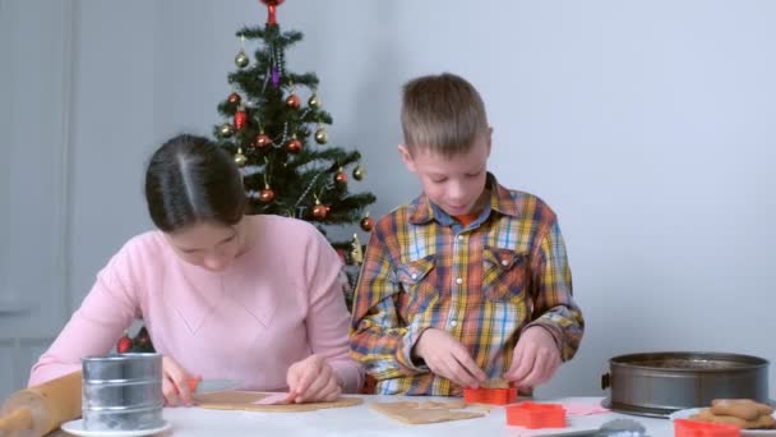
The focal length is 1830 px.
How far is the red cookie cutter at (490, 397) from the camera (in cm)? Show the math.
Edge pixels: (462, 396), (517, 396)
Real size across the view ≈ 7.9 cm
Size in pixels = 517 - 462 = 55 px
Depth = focal length × real size / size in pixels = 1830 × 7.9 / 55 = 262.9 cm
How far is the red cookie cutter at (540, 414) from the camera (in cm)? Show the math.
Edge pixels: (505, 415), (566, 415)
Real size across the view ≈ 8.1 cm
Size in pixels = 566 - 505 = 61 px
Depth = focal length × real size / size in pixels = 1830 × 8.1 / 61 = 243.0 cm
